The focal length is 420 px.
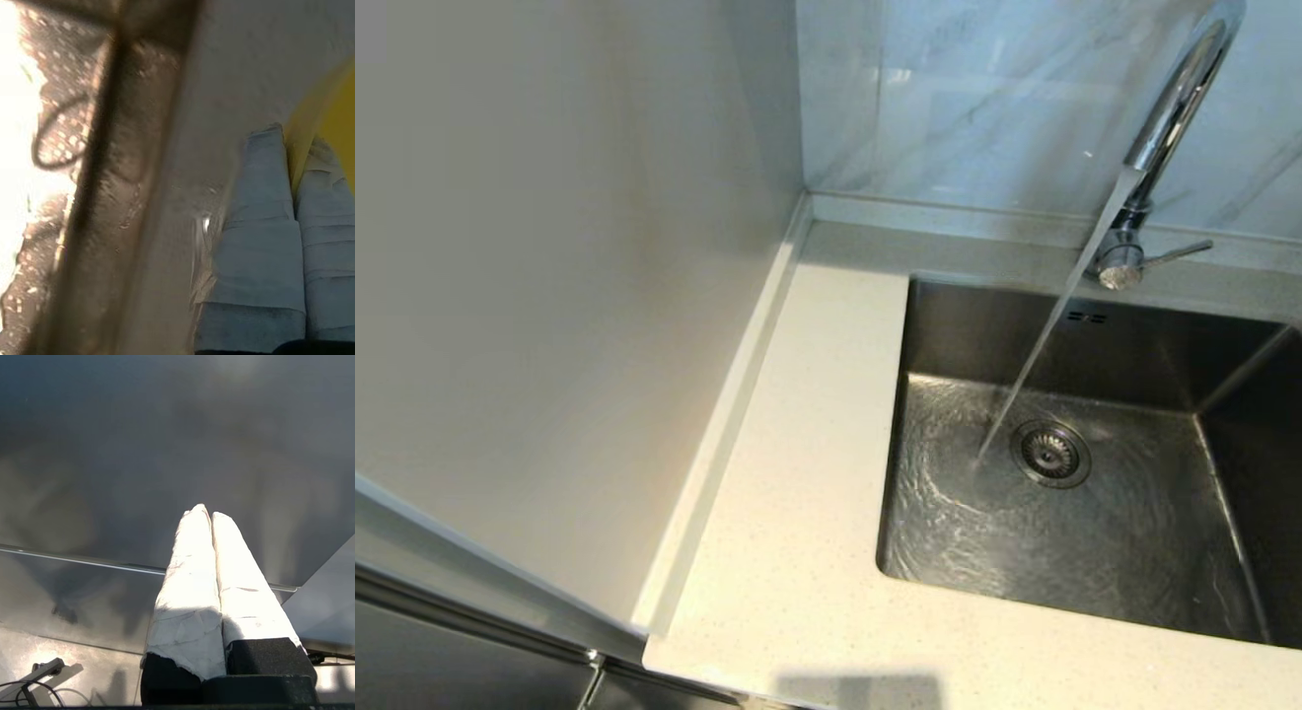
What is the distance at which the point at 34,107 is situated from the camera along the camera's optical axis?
413mm

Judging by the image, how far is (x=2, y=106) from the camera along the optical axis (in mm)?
408

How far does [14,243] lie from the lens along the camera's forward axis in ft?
1.393

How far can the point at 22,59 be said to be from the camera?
1.333ft

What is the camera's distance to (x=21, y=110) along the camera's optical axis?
41.1 centimetres

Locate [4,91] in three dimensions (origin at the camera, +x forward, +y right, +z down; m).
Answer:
(0.406, -0.155, -0.079)

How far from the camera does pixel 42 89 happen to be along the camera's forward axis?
412 mm

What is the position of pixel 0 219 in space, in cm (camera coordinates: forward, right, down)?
(41.9, -16.1, 3.9)

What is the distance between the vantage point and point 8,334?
0.437 m

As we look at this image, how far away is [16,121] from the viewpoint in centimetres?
41.1

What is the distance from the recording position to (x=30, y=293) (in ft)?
1.431

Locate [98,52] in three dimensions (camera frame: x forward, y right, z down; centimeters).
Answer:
(42.1, -7.5, -12.2)
